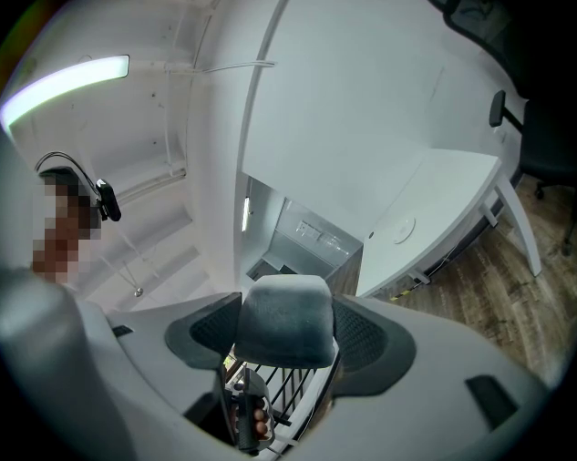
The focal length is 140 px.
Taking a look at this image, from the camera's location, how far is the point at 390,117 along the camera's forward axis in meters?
0.63

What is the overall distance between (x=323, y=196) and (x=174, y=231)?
12.061ft

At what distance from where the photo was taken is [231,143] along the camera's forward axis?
1336 mm

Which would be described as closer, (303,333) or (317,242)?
(303,333)

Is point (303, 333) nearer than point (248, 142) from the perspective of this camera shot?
Yes

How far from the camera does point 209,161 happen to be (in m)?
1.69

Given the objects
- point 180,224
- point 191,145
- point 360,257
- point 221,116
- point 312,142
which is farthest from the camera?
point 360,257

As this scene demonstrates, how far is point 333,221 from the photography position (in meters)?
1.28

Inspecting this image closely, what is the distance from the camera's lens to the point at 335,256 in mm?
4848

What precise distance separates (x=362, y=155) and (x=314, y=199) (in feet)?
1.86

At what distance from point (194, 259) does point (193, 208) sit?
2633 mm

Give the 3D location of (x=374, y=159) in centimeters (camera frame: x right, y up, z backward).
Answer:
(62.1, 50.9, -83.7)

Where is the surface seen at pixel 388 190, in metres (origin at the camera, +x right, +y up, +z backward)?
(0.757, 0.297, -0.885)

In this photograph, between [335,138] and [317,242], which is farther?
[317,242]

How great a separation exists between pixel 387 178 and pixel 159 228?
424.2 centimetres

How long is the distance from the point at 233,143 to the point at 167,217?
2.74 metres

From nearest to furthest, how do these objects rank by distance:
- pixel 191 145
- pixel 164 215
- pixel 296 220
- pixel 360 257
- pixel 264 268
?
pixel 191 145 → pixel 164 215 → pixel 360 257 → pixel 296 220 → pixel 264 268

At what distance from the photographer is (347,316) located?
69mm

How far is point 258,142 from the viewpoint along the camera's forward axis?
1233 millimetres

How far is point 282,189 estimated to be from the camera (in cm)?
138.8

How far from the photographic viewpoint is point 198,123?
139.3 cm

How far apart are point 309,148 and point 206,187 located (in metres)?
1.86

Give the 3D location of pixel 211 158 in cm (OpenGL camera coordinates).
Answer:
(-105.9, 99.2, -162.8)
